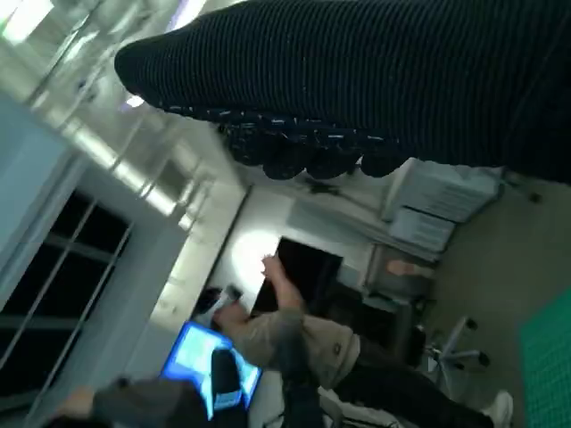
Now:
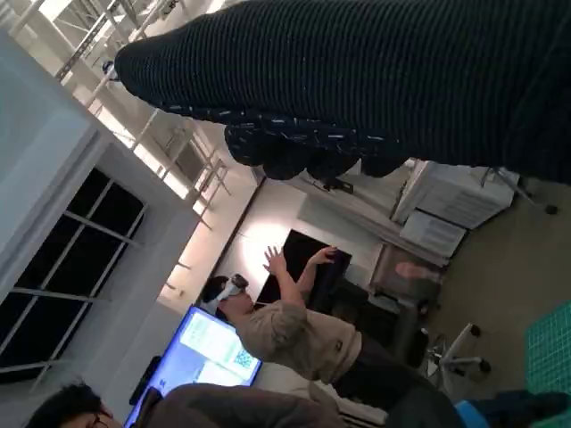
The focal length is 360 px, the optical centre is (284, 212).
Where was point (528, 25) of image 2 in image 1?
on the gripper
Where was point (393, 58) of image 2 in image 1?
on the gripper
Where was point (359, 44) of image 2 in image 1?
on the gripper
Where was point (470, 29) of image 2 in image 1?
on the gripper
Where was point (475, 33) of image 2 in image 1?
on the gripper
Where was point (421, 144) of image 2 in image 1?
on the gripper
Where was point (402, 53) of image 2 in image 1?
on the gripper
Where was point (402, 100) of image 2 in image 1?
on the gripper
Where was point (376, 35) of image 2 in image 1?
on the gripper
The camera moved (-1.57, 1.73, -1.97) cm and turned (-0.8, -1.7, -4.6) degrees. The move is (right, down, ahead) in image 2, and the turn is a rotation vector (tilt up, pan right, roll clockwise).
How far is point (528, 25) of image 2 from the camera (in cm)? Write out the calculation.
Same point in image 1: it moves with the camera, so can't triangulate
Depth ≈ 5.7 cm
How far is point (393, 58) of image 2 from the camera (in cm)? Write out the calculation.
Same point in image 1: it moves with the camera, so can't triangulate
Depth ≈ 6.7 cm
